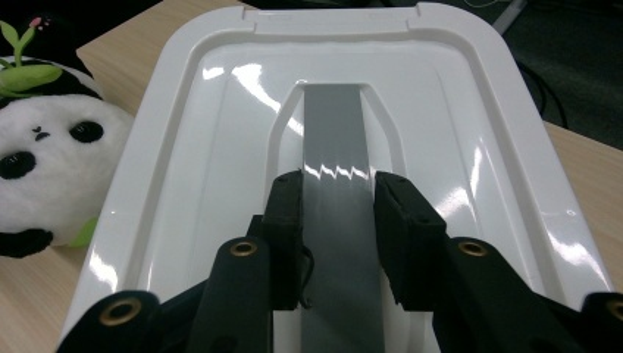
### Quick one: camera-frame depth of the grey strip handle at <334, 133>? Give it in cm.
16.2 centimetres.

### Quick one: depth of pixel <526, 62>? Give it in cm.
144.0 centimetres.

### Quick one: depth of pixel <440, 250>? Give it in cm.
7.9 centimetres.

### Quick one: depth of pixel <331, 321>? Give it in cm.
9.4 centimetres.

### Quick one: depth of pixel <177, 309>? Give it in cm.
6.5 centimetres.

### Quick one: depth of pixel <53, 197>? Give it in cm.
23.5 centimetres.

